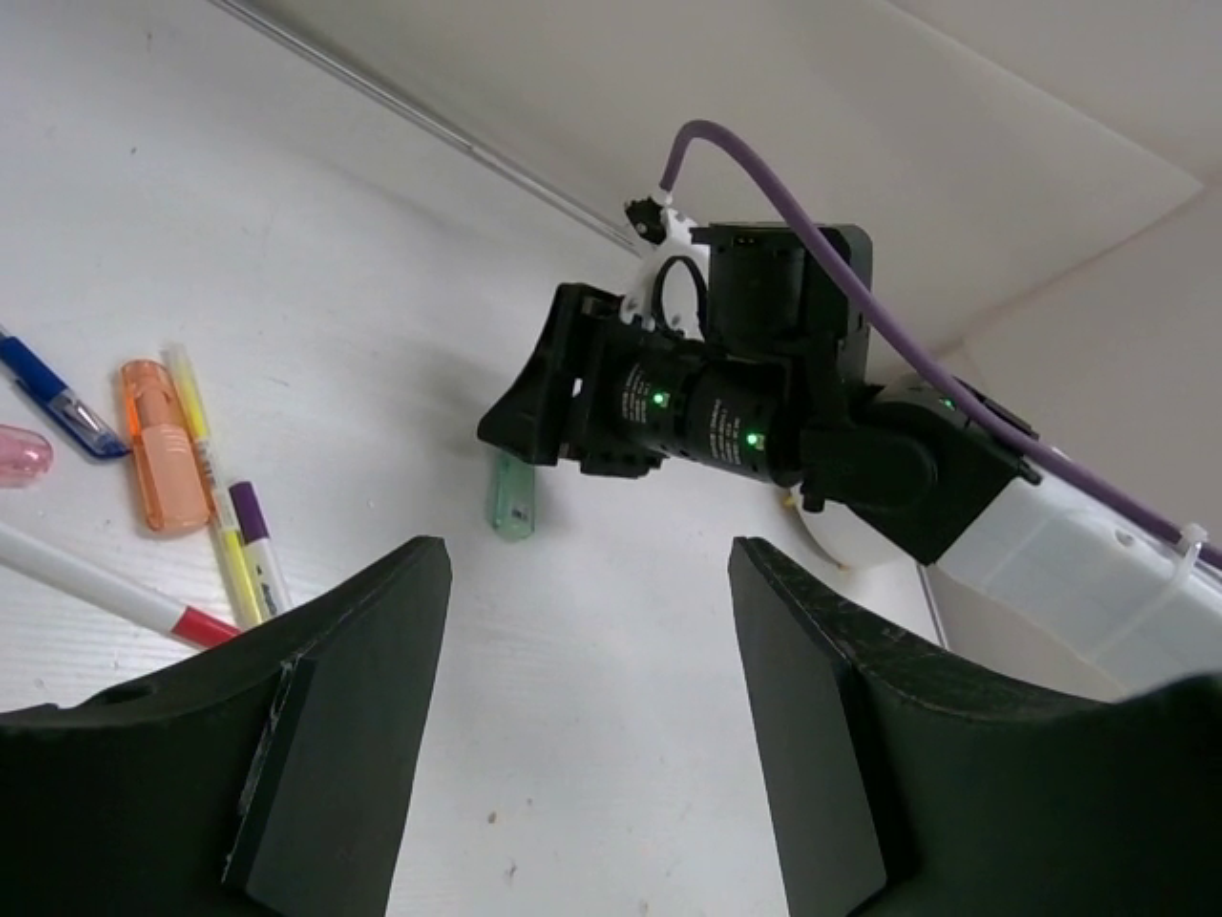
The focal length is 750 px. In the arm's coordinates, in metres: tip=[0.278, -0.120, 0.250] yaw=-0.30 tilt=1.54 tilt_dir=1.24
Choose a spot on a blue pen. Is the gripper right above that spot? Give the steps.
Blue pen: pixel (41, 383)
Spot straight below the gripper: (208, 783)
Error right in the picture ≈ -0.115 m
Error up in the picture ≈ 0.140 m
Picture right, in the arm's axes = (cos(yaw), sin(yaw)) = (cos(-0.30), sin(-0.30)) = (0.955, -0.296)
Picture up, in the arm's axes = (-sin(yaw), cos(yaw)) = (0.296, 0.955)
Move = error right × picture right + error up × picture up = -0.115 × (0.955, -0.296) + 0.140 × (0.296, 0.955) = (-0.068, 0.168) m
Goal = tip + move = (0.278, -0.120) + (-0.068, 0.168) = (0.210, 0.048) m
Distance to move = √((-0.068)² + 0.168²) = 0.181 m
Lined up (within 0.02 m)? 0.181 ≥ 0.02, so no
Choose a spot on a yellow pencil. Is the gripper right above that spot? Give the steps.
Yellow pencil: pixel (226, 535)
Spot straight below the gripper: (208, 783)
Error right in the picture ≈ -0.025 m, after correcting for the viewing angle (in raw pixels, the point is right of the landing spot)
Error up in the picture ≈ 0.102 m
Picture right, in the arm's axes = (cos(yaw), sin(yaw)) = (cos(-0.30), sin(-0.30)) = (0.955, -0.296)
Picture up, in the arm's axes = (-sin(yaw), cos(yaw)) = (0.296, 0.955)
Move = error right × picture right + error up × picture up = -0.025 × (0.955, -0.296) + 0.102 × (0.296, 0.955) = (0.006, 0.105) m
Goal = tip + move = (0.278, -0.120) + (0.006, 0.105) = (0.284, -0.015) m
Distance to move = √(0.006² + 0.105²) = 0.105 m
Lined up (within 0.02 m)? 0.105 ≥ 0.02, so no
